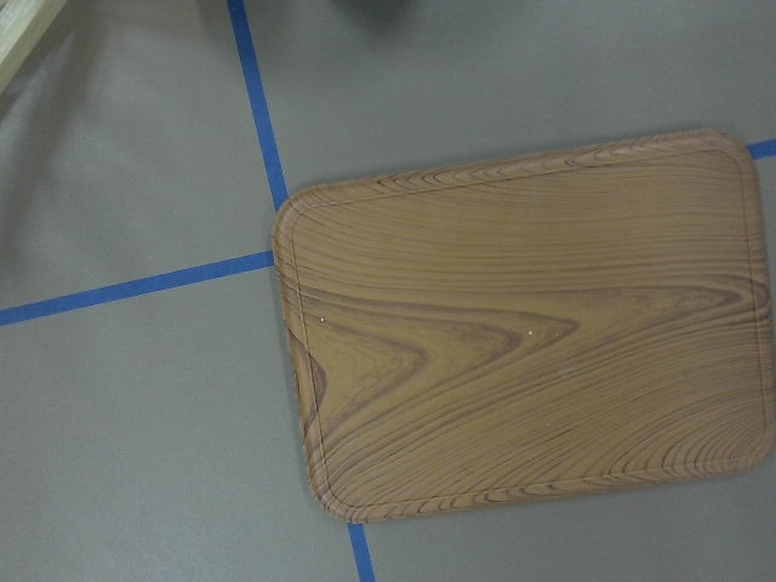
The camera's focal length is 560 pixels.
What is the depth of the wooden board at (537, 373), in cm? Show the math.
Actual size ≈ 21.5 cm
Opposite edges: (507, 160), (555, 496)
Apparent size = √((555 − 507)² + (496 − 160)²) = 339 px
Distance = focal length × actual size ÷ apparent size = 560 × 21.5 ÷ 339 = 35.5 cm
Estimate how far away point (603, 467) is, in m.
0.357
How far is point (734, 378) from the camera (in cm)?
35.5
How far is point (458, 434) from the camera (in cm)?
35.8
